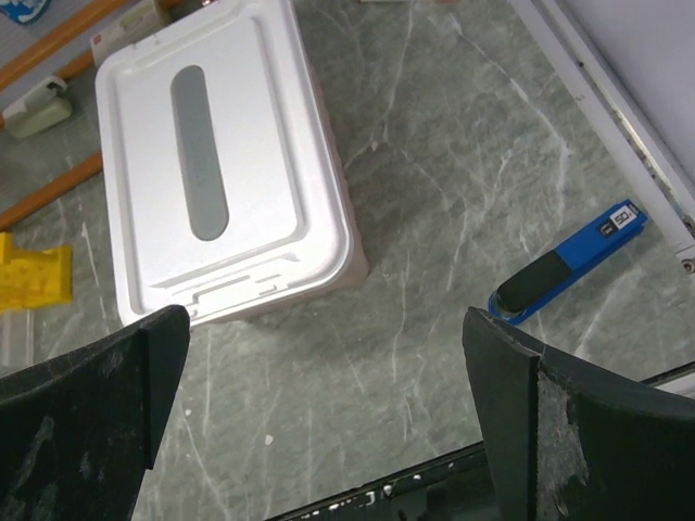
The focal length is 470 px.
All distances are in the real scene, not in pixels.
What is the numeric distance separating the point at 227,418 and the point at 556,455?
482 mm

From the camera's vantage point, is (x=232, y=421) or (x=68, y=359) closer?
(x=68, y=359)

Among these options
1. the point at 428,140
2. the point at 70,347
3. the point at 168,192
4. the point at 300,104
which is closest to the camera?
the point at 300,104

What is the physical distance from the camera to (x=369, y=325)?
1.591 ft

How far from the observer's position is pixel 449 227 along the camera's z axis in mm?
477

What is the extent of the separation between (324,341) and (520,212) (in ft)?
0.777

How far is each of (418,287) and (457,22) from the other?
0.972 feet

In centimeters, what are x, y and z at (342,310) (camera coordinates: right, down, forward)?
(-0.5, 5.3, 49.7)

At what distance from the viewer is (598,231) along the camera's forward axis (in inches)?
15.45

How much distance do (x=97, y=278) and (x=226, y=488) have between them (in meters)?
0.319

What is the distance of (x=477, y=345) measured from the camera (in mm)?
134

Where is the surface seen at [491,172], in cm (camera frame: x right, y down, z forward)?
(14.5, -8.9, 47.4)

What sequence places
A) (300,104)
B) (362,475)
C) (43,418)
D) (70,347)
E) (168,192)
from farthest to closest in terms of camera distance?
1. (70,347)
2. (362,475)
3. (168,192)
4. (300,104)
5. (43,418)

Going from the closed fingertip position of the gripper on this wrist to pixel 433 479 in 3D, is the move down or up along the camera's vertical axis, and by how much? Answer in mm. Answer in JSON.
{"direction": "down", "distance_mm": 178}

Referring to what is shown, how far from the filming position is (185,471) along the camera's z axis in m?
0.522

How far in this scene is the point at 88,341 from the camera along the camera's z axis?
1.968ft

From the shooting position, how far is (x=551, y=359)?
0.098 m

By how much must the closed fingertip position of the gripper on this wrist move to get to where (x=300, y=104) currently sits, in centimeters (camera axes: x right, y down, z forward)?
(-3.1, -14.2, 22.5)

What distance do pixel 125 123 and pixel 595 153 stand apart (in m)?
0.444

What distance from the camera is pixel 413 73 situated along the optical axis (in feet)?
1.712

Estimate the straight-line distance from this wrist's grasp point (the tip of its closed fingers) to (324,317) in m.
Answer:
0.357

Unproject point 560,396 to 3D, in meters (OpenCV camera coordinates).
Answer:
(0.039, 0.025, 0.086)

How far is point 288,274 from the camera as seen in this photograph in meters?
0.353

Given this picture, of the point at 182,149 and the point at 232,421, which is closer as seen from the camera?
the point at 182,149

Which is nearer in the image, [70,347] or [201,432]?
[201,432]

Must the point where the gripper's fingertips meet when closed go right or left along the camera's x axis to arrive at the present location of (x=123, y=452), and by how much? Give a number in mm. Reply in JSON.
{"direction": "left", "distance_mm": 47}

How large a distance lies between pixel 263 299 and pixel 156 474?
313 millimetres
